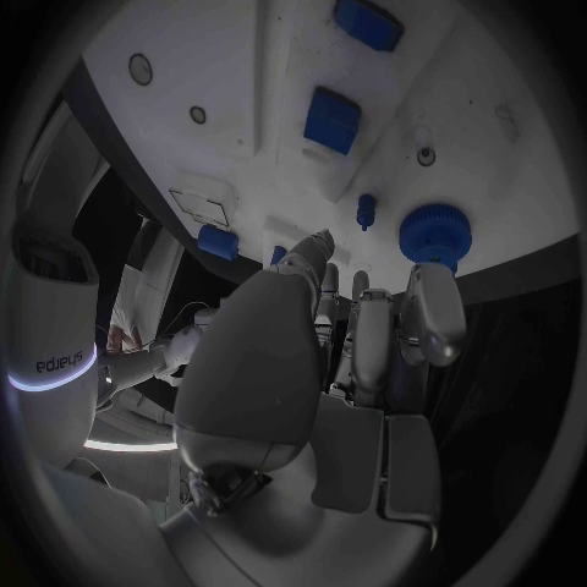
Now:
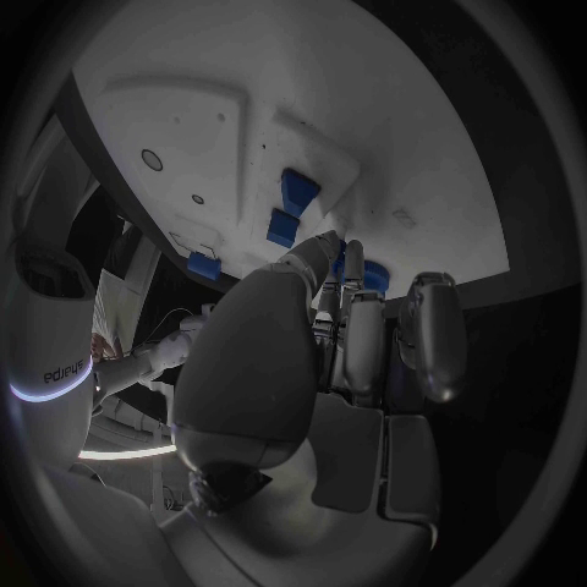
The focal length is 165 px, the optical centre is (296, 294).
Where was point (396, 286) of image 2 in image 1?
[468, 260]
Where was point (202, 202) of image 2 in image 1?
[204, 119]
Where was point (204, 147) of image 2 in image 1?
[210, 9]
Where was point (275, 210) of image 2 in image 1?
[321, 102]
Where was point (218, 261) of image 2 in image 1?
[233, 235]
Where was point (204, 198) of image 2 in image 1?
[207, 111]
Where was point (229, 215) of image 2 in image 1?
[244, 137]
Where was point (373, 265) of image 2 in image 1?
[452, 221]
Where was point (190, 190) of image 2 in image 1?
[189, 104]
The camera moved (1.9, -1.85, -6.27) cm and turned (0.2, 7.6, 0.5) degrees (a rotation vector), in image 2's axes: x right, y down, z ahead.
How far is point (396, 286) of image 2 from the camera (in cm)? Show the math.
Same point in image 1: (468, 260)
Lens distortion: too large to triangulate
Estimated depth ≈ 18.3 cm
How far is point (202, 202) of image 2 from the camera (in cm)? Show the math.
Same point in image 1: (204, 119)
Lens distortion: too large to triangulate
Estimated depth ≈ 12.9 cm
